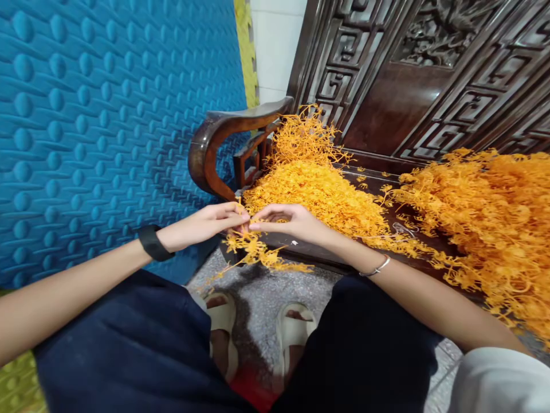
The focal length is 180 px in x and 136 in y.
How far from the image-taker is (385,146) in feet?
1.96

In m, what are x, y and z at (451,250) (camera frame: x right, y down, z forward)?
(0.402, 0.133, 0.412)

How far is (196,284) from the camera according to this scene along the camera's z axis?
1.968 feet

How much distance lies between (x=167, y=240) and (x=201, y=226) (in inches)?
1.53

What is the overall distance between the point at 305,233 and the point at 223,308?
45.4cm

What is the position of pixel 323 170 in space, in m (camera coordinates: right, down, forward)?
(0.120, -0.119, 0.448)

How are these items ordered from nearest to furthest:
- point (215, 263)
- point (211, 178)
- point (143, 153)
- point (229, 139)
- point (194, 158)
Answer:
point (194, 158) < point (211, 178) < point (143, 153) < point (229, 139) < point (215, 263)

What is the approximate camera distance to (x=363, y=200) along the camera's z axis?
0.42 metres

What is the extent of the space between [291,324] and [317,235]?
1.458ft

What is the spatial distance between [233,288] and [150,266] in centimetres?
31.1

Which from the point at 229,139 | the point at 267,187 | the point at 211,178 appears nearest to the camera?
the point at 211,178

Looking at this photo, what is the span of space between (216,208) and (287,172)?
0.25 meters

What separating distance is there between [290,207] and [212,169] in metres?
0.13

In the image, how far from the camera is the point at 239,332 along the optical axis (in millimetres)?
519

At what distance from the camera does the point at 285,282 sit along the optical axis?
2.071 ft

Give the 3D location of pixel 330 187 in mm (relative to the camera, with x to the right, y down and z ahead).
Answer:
(131, -61, 428)

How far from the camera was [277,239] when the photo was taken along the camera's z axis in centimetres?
38.9

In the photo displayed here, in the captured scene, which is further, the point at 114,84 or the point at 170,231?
the point at 114,84

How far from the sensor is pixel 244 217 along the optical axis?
0.25m

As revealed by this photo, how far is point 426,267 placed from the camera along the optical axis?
37.7cm

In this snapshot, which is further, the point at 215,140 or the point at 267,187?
the point at 267,187

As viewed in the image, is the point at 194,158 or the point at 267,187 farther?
the point at 267,187

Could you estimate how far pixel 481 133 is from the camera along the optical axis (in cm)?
50.7
